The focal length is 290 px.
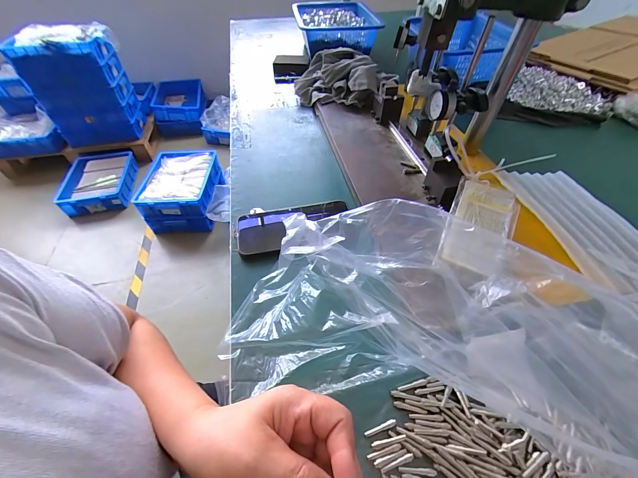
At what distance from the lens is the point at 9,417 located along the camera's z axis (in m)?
0.146

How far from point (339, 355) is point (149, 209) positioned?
135.7 cm

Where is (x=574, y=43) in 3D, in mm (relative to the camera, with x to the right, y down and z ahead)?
(587, -450, 659)

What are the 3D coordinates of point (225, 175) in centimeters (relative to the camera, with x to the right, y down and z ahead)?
(-52.5, -35.8, 161.5)

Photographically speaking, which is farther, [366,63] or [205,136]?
[205,136]

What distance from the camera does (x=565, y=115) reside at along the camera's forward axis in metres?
0.593

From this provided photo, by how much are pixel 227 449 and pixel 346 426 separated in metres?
0.078

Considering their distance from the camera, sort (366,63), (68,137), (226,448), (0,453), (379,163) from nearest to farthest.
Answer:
(0,453), (226,448), (379,163), (366,63), (68,137)

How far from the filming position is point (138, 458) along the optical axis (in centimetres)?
19.6

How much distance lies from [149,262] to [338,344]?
1337mm

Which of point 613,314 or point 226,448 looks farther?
point 613,314

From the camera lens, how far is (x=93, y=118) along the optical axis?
1.779 m

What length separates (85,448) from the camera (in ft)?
0.554

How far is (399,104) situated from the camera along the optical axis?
528 mm

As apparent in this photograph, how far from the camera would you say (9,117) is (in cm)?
193.4

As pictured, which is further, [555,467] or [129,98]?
[129,98]

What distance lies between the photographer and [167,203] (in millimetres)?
1327

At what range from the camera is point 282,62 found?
836mm

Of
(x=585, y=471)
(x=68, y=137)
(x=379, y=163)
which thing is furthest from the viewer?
(x=68, y=137)

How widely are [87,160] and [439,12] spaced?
7.073ft

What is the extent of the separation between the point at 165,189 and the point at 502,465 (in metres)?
1.523

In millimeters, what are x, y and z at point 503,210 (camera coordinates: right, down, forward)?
(229, -36, 356)

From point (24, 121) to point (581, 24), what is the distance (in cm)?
286.6
